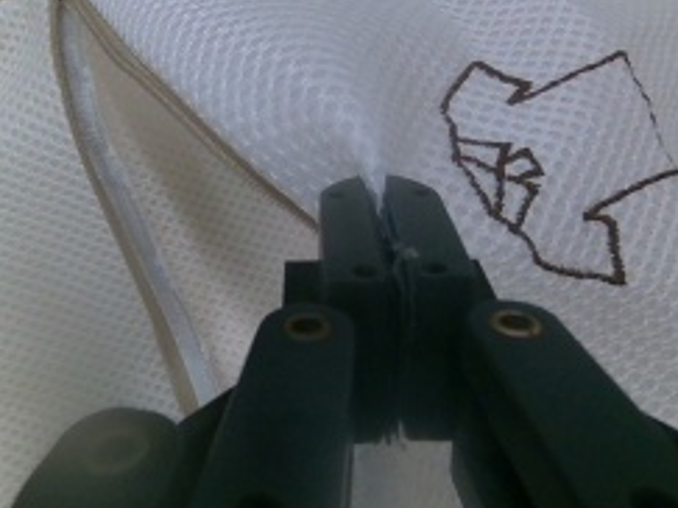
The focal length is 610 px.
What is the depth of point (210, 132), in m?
0.152
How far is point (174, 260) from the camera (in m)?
0.168
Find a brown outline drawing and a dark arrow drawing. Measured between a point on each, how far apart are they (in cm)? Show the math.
Brown outline drawing: pixel (506, 157), depth ≈ 17.3 cm
Dark arrow drawing: pixel (556, 140), depth ≈ 17.4 cm
Offset across the image ≈ 1.6 cm
Depth offset = 17.4 − 17.3 = 0.1 cm
Distance = √(offset across the image² + depth offset²) = √(1.6² + 0.1²) = 1.6 cm
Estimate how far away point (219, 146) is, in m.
0.153
